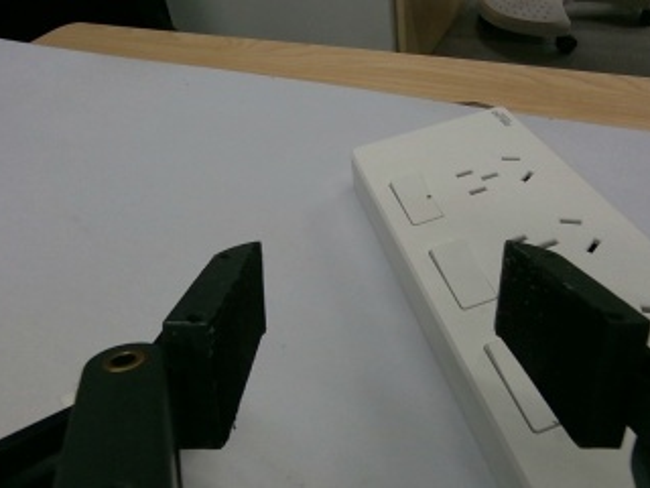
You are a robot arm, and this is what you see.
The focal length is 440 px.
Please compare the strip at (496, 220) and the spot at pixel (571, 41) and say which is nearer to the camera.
the strip at (496, 220)
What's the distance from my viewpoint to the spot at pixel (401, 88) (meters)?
0.34 meters
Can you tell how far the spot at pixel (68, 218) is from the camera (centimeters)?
26 centimeters
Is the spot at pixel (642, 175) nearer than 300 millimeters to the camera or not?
yes
